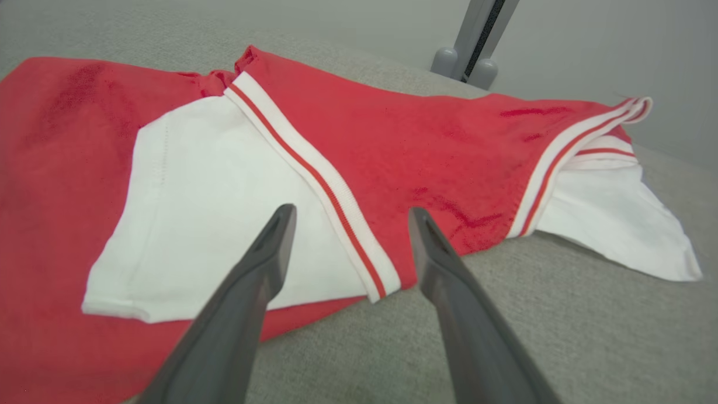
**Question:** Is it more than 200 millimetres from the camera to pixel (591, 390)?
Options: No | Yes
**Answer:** No

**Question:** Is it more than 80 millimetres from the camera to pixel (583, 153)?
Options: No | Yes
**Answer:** Yes

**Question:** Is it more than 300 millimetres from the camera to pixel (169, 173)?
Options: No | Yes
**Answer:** No

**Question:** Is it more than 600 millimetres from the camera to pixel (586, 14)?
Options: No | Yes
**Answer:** No

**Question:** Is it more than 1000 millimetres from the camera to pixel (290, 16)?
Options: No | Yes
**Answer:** No

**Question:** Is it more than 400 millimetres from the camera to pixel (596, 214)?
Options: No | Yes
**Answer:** No

